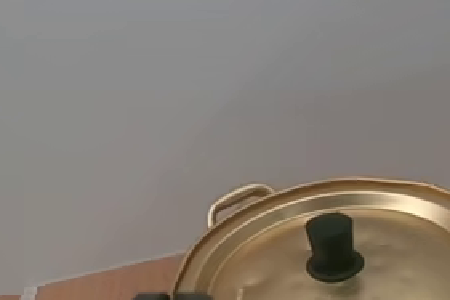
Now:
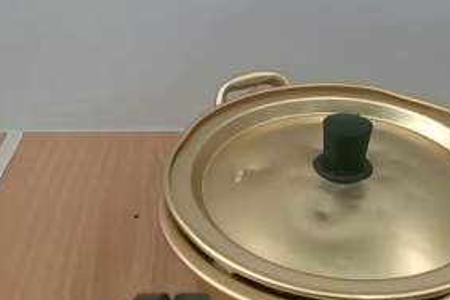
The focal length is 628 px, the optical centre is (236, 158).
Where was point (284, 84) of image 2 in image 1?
[268, 192]
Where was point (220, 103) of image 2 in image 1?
[211, 225]
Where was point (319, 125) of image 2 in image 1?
[304, 230]
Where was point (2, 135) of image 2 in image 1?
[18, 295]
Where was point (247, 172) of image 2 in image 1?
[247, 289]
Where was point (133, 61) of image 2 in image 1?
[128, 197]
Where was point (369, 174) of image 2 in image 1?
[361, 266]
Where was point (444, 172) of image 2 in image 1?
[434, 247]
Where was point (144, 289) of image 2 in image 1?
out of view
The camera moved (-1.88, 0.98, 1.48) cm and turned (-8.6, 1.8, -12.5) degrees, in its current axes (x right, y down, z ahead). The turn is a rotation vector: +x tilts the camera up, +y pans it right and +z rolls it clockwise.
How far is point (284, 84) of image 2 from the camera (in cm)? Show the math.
In image 1: (268, 192)
Lens distortion: small
Corrected for the turn = (268, 192) rotated by (8.6, -1.8, 12.5) degrees = (251, 102)
Parallax in x = 251 − 284 = -33 px
Pixels from centre = 251 − 236 = 15 px
Depth = (focal length × move right − pixels from centre × move ahead) ÷ parallax = (628 × (-1.88) − 15 × 1.48) ÷ (-33) = (-1180.64 − 22.2) ÷ (-33) = -1202.84 ÷ (-33) = 36.4 cm
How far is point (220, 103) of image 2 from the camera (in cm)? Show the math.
In image 1: (211, 225)
Lens distortion: small
Corrected for the turn = (211, 225) rotated by (8.6, -1.8, 12.5) degrees = (188, 122)
Parallax in x = 188 − 220 = -32 px
Pixels from centre = 188 − 236 = -48 px
Depth = (focal length × move right − pixels from centre × move ahead) ÷ parallax = (628 × (-1.88) − (-48) × 1.48) ÷ (-32) = (-1180.64 − (-71.04)) ÷ (-32) = -1109.6 ÷ (-32) = 34.7 cm
